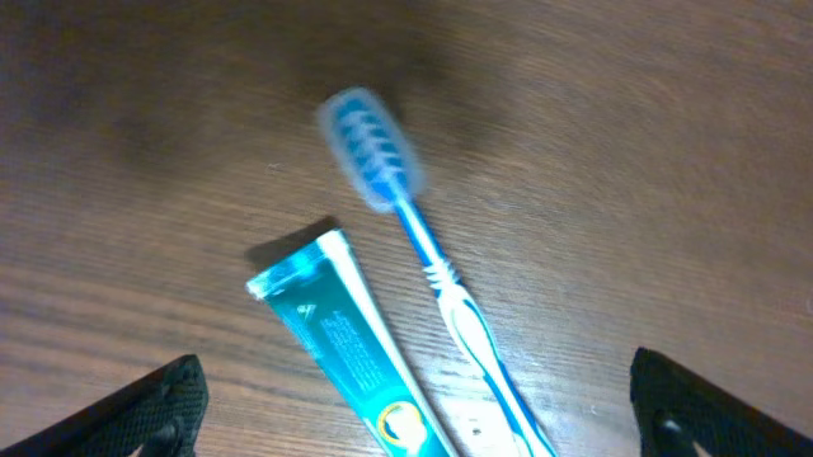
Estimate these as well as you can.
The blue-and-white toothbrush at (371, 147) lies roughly 63 millimeters from the fingertips.
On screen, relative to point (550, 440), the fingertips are higher.
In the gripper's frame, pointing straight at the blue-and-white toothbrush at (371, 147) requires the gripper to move up.
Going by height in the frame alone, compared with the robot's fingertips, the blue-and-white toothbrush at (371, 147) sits higher.
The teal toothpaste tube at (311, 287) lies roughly 55 millimeters from the fingertips.
